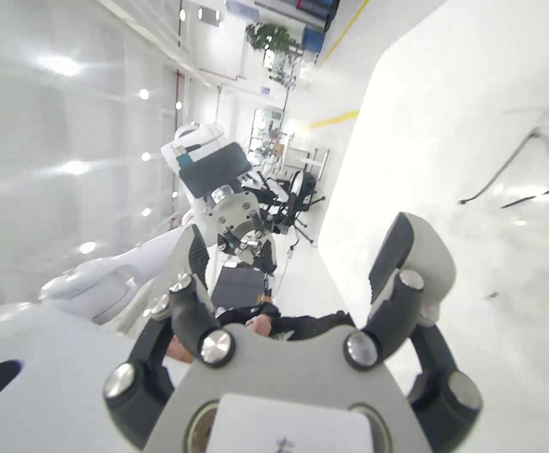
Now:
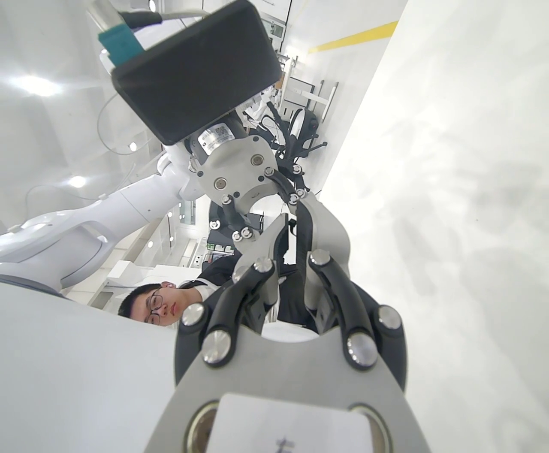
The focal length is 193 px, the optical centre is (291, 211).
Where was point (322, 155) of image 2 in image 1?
[322, 208]
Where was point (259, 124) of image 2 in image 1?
[263, 185]
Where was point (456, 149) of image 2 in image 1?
[400, 195]
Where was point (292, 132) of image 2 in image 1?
[293, 190]
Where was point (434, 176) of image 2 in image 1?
[391, 213]
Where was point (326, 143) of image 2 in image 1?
[324, 197]
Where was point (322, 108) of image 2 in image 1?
[318, 169]
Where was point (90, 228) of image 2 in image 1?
[125, 271]
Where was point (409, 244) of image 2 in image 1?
hidden
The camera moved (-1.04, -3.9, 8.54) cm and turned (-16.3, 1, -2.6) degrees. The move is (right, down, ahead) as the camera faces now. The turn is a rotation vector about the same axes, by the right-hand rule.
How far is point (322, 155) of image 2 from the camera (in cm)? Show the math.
In image 1: (322, 208)
Lens distortion: small
With the camera's turn undone = (322, 208) rotated by (16.3, -1, 2.6) degrees = (321, 153)
Disparity in y = 153 - 155 = -2 px, too small to triangulate
Estimated depth: about 249.3 cm
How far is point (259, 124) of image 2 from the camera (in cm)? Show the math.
In image 1: (263, 185)
Lens distortion: small
With the camera's turn undone = (263, 185) rotated by (16.3, -1, 2.6) degrees = (260, 124)
Disparity in x = 260 - 259 = 1 px, too small to triangulate
Estimated depth: about 281.7 cm
